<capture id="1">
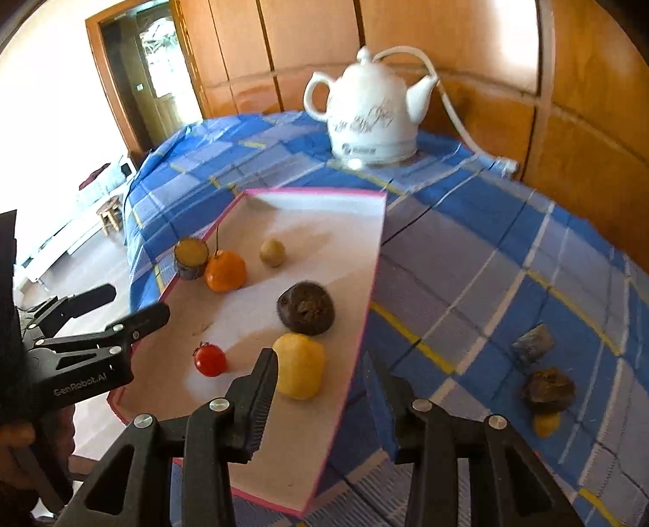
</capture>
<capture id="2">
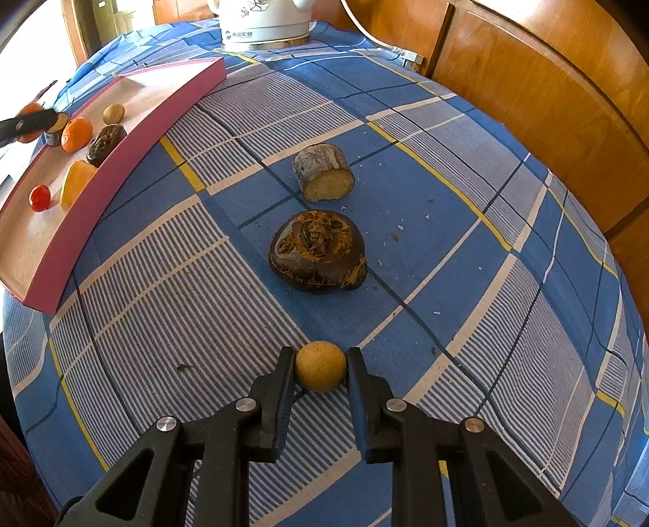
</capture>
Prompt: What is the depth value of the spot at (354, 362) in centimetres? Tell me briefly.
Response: Somewhere near 10.1 centimeters.

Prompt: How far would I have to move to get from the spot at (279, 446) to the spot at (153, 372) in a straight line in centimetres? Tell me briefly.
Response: Roughly 8.4 centimeters in a straight line.

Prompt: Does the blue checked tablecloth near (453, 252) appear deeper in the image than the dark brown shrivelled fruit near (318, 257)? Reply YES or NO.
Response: YES

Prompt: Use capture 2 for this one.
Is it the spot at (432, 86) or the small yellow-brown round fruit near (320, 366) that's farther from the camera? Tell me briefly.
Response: Farther: the spot at (432, 86)

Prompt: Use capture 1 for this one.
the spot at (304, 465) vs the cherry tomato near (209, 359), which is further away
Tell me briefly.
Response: The cherry tomato near (209, 359) is farther.

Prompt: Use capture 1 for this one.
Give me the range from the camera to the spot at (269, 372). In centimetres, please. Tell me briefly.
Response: 9.4 centimeters.

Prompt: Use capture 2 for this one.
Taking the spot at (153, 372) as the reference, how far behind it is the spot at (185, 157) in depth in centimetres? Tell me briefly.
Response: Just about 6.7 centimeters.

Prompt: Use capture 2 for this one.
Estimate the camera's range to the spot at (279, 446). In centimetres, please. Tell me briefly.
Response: The depth is 6.3 centimeters.

